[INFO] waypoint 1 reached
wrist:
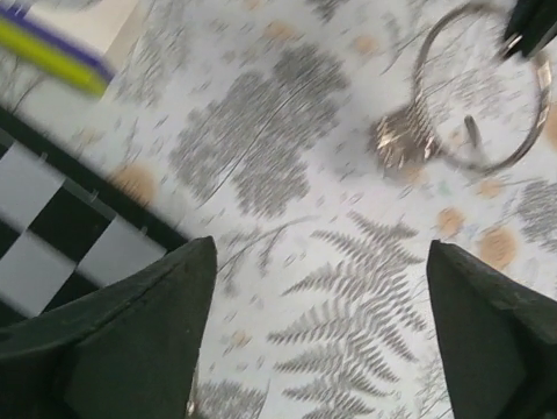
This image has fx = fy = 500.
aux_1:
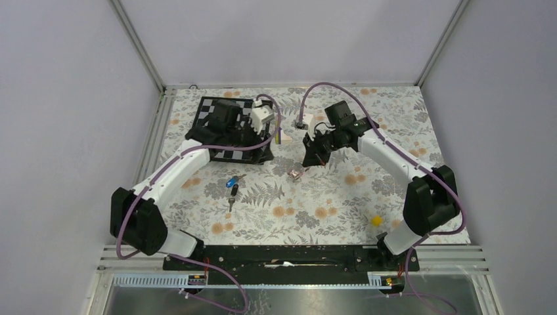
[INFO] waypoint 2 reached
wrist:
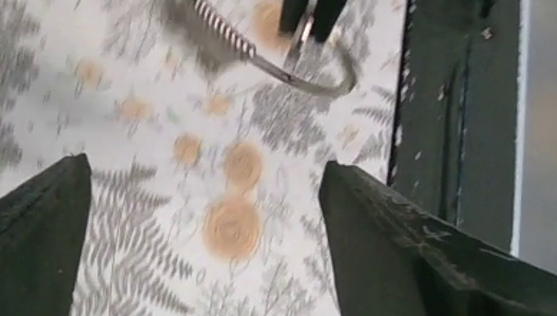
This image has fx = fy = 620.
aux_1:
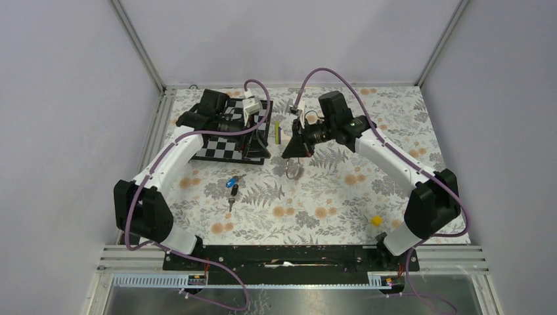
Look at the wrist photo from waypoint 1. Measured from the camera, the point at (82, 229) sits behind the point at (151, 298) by 20 centimeters.
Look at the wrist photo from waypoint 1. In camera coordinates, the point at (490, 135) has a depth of 34 centimeters.
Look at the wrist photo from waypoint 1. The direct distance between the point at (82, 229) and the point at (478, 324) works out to 26 centimeters.
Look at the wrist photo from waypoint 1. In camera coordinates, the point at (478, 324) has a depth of 10 centimeters.
